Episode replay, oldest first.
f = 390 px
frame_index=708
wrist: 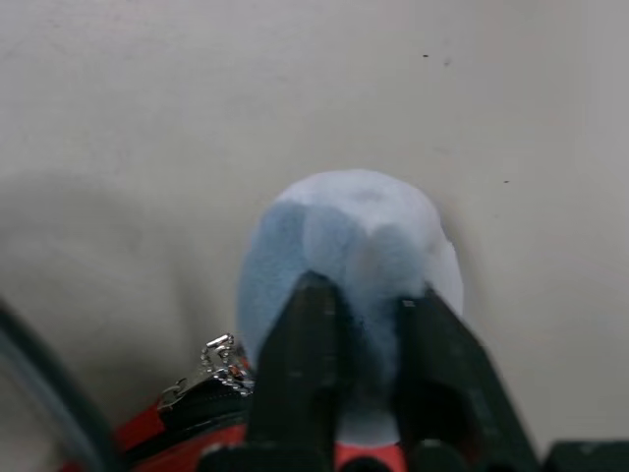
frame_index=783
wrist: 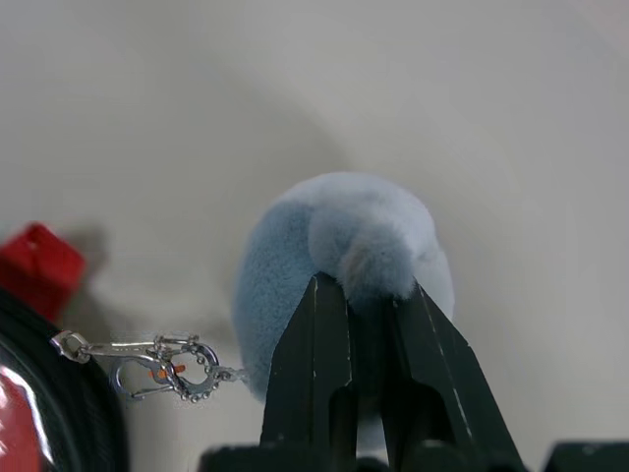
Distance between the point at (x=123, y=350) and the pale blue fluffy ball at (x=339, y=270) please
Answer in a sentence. The distance from the point at (x=123, y=350) to the pale blue fluffy ball at (x=339, y=270) is 3.8 in.
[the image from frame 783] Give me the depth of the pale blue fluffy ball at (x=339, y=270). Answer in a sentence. The depth of the pale blue fluffy ball at (x=339, y=270) is 3.1 in.
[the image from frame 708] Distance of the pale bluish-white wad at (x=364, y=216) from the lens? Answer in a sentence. As far as I can tell, the pale bluish-white wad at (x=364, y=216) is 3.0 in from the camera.
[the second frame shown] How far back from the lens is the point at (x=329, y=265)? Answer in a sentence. As far as I can tell, the point at (x=329, y=265) is 3.2 in from the camera.
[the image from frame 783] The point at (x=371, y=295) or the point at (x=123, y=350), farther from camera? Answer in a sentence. As for the point at (x=371, y=295) and the point at (x=123, y=350), the farther away is the point at (x=123, y=350).
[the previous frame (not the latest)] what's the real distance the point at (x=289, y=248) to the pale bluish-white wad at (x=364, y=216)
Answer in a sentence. Taking depth into account, the point at (x=289, y=248) and the pale bluish-white wad at (x=364, y=216) are 0.9 in apart.
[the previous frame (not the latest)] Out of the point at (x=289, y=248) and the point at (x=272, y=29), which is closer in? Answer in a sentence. Comparing the point at (x=289, y=248) and the point at (x=272, y=29), the smaller distance from the camera belongs to the point at (x=289, y=248).
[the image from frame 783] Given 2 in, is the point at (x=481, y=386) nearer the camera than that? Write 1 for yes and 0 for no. 0
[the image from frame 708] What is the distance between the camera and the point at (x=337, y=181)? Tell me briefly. The point at (x=337, y=181) sits 3.9 in from the camera.
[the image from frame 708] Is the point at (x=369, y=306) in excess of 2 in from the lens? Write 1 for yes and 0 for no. 1
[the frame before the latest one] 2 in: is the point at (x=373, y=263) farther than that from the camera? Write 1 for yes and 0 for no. 1
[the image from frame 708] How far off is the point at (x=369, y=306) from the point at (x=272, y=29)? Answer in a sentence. The estimated distance from the point at (x=369, y=306) to the point at (x=272, y=29) is 4.4 in.
